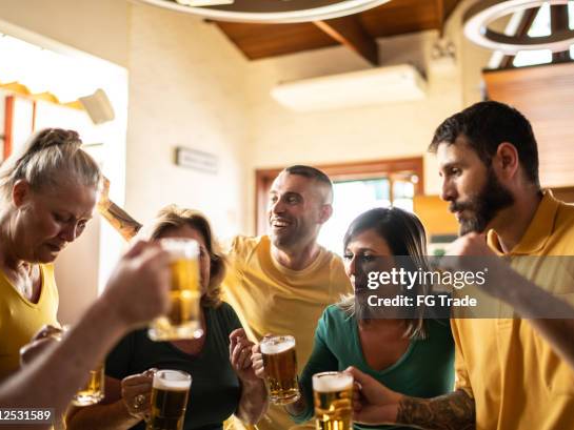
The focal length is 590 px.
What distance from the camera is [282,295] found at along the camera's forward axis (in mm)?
1703

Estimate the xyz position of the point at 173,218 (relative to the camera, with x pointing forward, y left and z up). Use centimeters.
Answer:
(141, 27, -1)

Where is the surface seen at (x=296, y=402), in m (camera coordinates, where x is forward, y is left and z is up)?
(1.26, -0.02, -0.40)

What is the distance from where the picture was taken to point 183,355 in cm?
131

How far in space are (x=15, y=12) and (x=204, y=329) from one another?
90 cm

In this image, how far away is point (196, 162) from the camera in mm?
2871

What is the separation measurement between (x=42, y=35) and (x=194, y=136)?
135 cm

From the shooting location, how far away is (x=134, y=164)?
2.27 m

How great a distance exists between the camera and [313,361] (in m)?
1.33

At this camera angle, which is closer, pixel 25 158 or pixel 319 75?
pixel 25 158

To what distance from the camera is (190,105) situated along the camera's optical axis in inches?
118

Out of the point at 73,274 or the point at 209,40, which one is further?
the point at 209,40

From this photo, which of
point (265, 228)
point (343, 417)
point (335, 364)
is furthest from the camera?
point (265, 228)

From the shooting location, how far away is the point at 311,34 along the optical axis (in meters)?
3.07

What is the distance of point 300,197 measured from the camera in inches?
73.7

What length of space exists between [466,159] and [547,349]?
1.30 ft

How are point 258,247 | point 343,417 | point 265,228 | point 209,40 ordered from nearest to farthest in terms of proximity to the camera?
point 343,417
point 258,247
point 209,40
point 265,228

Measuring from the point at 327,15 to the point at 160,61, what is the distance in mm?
1277

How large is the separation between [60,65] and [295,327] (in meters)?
0.98

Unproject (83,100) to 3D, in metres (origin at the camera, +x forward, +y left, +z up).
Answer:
(1.69, 0.58, 0.33)

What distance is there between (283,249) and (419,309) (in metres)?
0.61

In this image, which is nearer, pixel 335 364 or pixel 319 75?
pixel 335 364

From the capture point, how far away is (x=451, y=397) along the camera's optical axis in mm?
1216
